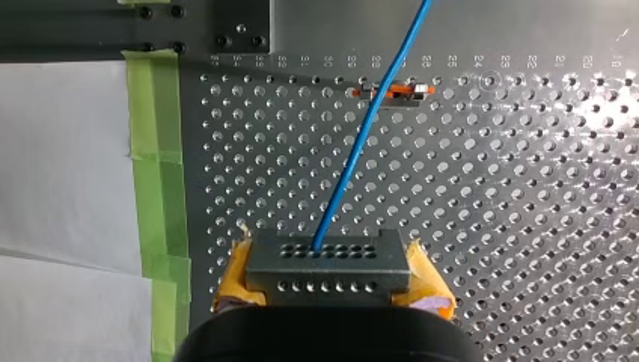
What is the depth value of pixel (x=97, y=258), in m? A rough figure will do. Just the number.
0.46
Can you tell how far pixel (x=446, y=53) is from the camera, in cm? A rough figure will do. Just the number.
36
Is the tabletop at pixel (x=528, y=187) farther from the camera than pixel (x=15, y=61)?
No
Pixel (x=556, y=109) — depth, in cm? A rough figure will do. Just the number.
36
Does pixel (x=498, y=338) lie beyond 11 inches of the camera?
Yes
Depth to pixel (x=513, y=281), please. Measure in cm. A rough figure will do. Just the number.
39
